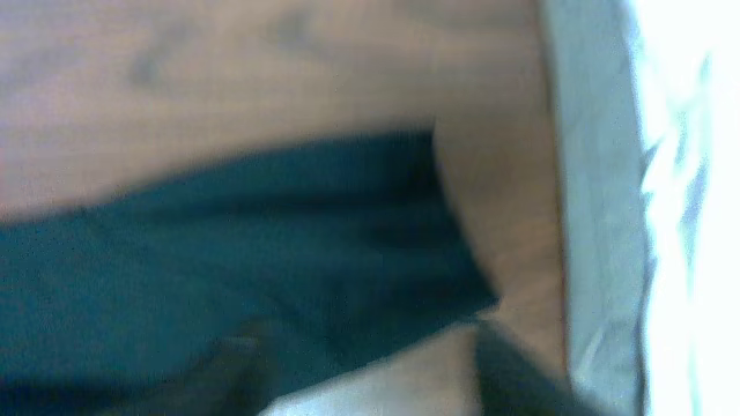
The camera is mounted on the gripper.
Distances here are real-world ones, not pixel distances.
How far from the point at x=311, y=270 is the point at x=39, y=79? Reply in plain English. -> Going straight from the point at x=39, y=79 to the point at x=311, y=270 covers 21.9 centimeters.
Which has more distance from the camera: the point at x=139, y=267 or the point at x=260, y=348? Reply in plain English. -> Out of the point at x=260, y=348 and the point at x=139, y=267, the one further from the camera is the point at x=139, y=267.
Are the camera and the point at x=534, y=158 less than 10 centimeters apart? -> no
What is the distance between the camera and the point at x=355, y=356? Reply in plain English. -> The camera sees the point at x=355, y=356 at a depth of 18.3 centimeters.
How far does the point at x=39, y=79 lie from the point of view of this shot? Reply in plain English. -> From the viewpoint of this photo, the point at x=39, y=79 is 23.8 centimeters away.
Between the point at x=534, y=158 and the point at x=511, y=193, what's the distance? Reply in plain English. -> The direct distance between the point at x=534, y=158 and the point at x=511, y=193 works out to 2.2 centimeters.
